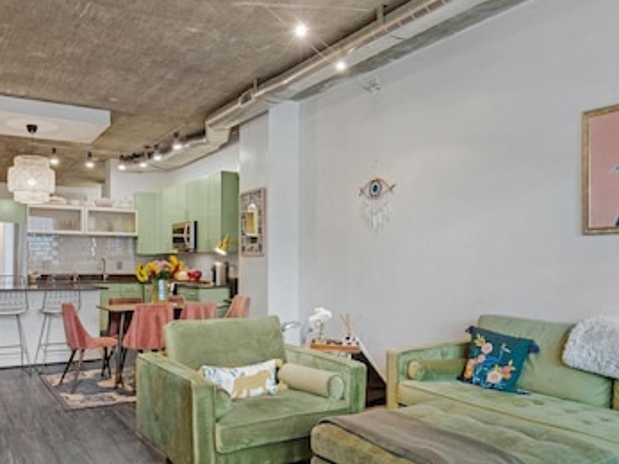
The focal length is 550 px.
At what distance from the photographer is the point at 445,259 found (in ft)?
15.8

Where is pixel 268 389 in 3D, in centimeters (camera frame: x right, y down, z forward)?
(-28, 103, 352)

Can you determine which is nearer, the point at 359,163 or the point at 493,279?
the point at 493,279

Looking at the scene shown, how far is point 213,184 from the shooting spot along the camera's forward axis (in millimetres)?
8015

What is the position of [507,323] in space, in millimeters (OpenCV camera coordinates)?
(1415, 676, 4132)

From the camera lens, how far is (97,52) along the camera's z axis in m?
4.94

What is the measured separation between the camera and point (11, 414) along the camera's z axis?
4354 mm

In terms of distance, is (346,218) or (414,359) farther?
(346,218)

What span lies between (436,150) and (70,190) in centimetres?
1058

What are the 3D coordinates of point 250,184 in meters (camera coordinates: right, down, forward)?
(-0.76, -0.58, 6.85)

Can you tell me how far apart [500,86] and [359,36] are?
1166 mm

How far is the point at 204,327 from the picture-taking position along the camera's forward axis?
11.9ft

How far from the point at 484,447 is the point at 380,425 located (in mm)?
489

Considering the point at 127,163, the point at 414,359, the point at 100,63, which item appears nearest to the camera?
the point at 414,359

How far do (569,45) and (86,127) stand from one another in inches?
209

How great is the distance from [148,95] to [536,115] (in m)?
4.09

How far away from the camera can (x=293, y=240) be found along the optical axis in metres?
6.59

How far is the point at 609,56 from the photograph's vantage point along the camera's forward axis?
381 cm

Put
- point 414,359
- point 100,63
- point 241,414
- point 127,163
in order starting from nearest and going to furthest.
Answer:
point 241,414, point 414,359, point 100,63, point 127,163

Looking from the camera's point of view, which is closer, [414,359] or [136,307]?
[414,359]

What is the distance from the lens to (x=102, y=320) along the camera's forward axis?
25.7 feet

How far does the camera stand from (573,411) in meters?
3.30

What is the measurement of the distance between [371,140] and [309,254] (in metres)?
1.57
